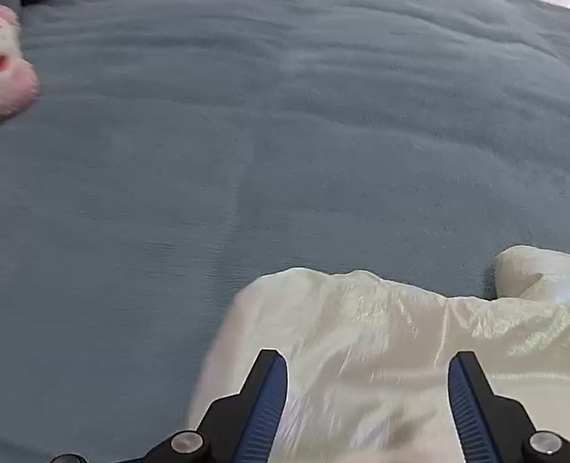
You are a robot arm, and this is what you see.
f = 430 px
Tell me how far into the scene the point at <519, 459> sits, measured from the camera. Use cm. 7
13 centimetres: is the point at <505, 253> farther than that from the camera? Yes
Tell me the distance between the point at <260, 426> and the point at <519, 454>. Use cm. 6
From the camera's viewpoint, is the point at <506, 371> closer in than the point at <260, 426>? No
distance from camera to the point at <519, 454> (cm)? 7
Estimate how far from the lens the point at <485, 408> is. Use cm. 8
